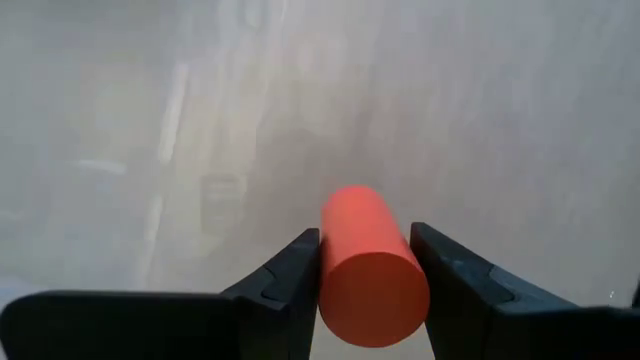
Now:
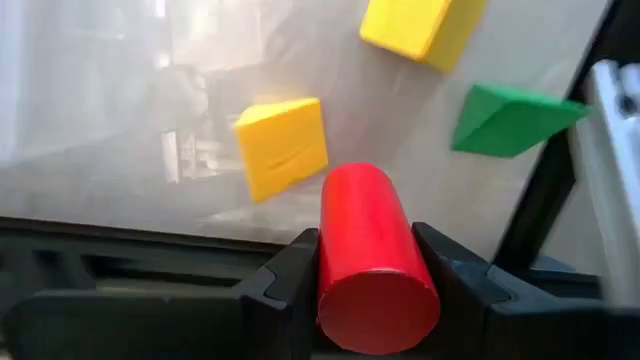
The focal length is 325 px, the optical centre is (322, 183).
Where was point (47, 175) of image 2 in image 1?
out of view
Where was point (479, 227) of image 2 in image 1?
out of view
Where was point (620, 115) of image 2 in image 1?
out of view
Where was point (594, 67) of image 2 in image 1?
out of view
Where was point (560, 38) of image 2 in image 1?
out of view
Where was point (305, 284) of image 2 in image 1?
on the gripper
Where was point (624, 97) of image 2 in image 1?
out of view
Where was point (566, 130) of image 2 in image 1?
out of view
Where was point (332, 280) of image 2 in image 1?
moved
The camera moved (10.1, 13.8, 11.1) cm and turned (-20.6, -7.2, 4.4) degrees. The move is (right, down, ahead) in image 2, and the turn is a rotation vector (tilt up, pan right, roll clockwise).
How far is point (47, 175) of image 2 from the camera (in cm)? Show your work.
Same point in image 1: out of view, so can't triangulate
Estimated depth: about 14.7 cm
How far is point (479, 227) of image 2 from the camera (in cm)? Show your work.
Same point in image 1: out of view, so can't triangulate
Estimated depth: about 16.6 cm
